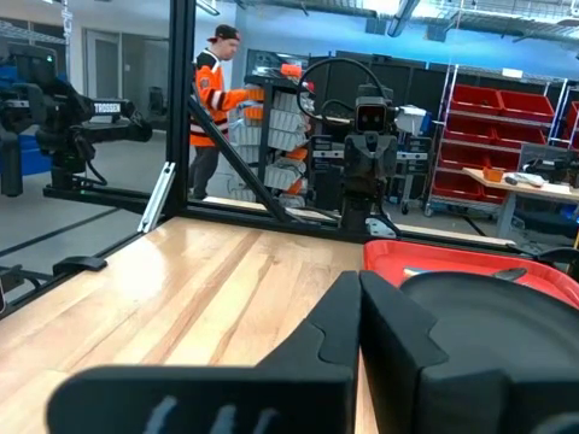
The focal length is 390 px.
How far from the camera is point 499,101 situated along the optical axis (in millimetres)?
3364

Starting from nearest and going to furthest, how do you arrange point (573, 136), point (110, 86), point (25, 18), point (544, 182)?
1. point (544, 182)
2. point (573, 136)
3. point (25, 18)
4. point (110, 86)

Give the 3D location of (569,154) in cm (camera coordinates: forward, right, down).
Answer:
(230.9, 176.4, -39.1)

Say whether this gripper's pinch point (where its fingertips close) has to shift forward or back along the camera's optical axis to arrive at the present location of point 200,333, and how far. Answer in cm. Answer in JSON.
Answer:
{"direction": "forward", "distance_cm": 29.9}

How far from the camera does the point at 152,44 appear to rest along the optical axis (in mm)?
4569

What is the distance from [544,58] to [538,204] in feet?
7.891

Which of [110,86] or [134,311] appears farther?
[110,86]

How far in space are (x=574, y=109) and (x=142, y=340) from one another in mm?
4187

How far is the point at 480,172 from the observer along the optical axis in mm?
2428

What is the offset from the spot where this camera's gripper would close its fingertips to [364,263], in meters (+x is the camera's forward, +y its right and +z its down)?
(0.483, 0.098, 0.052)

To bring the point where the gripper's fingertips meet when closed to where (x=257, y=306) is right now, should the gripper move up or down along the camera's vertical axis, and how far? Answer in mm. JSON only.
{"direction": "down", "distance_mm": 88}

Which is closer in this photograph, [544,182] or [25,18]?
[544,182]

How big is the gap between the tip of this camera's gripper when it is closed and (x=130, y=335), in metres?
0.348

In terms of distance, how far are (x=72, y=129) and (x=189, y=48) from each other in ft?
0.884

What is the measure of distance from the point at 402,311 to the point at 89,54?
5.523m

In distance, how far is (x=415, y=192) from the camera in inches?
145.83

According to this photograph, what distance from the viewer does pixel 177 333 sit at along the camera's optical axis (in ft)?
1.325

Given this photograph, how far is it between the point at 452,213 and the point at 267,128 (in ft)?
6.919

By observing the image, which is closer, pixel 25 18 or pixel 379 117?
pixel 379 117

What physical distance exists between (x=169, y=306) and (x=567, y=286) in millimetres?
592

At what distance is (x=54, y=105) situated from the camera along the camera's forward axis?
70.2cm

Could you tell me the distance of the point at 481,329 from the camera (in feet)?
1.472

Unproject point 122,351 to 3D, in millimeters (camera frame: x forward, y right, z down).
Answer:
(368, -153, 124)

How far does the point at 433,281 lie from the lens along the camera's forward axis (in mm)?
520

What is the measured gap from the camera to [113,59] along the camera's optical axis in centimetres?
468.7

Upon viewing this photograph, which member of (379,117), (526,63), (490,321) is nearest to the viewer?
(490,321)

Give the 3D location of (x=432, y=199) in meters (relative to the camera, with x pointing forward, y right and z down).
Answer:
(3.565, 1.346, -0.164)
